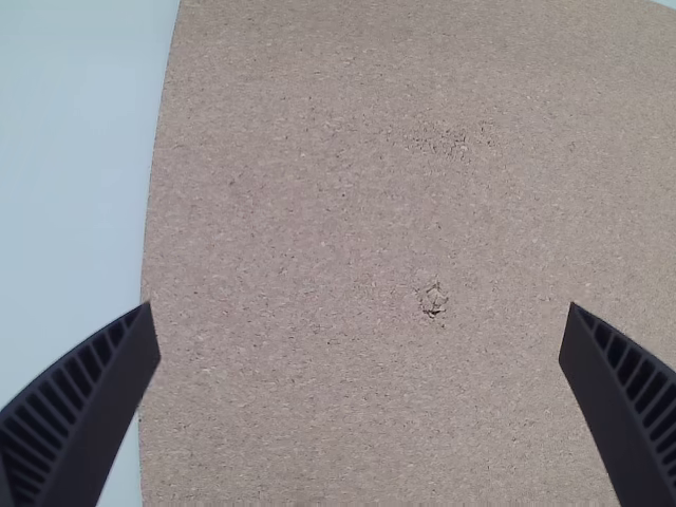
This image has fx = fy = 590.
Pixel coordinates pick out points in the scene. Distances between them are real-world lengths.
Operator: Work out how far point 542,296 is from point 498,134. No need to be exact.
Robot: 3 inches.
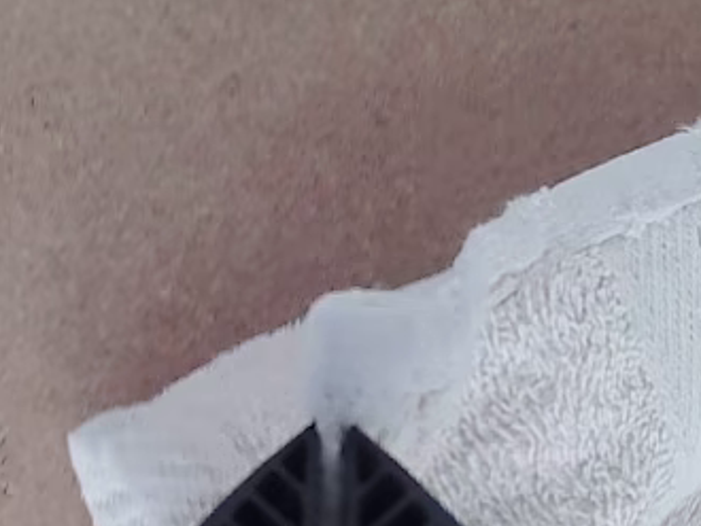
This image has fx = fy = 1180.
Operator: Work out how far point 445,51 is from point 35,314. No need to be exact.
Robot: 5 inches.
